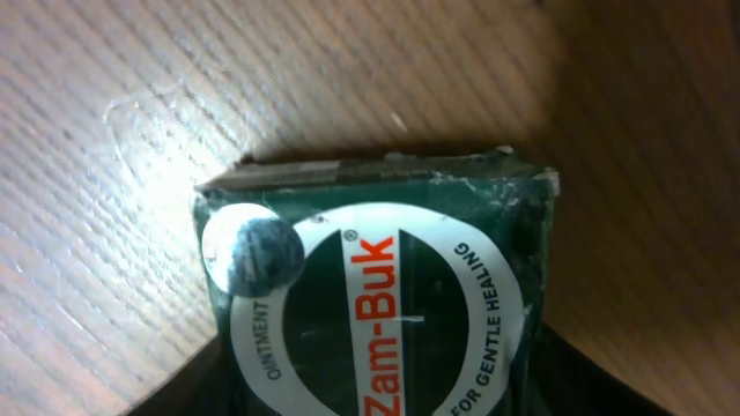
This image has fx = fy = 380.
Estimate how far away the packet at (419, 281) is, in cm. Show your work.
Physical span ~ 5.9 cm
Opposite edges: (208, 281), (545, 281)
Apparent span = 545 - 208 = 337 px
Distance = focal length * physical span / apparent span = 380 * 5.9 / 337 = 6.7 cm
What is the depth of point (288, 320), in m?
0.068
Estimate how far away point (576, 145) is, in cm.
8.3
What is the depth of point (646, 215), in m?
0.088
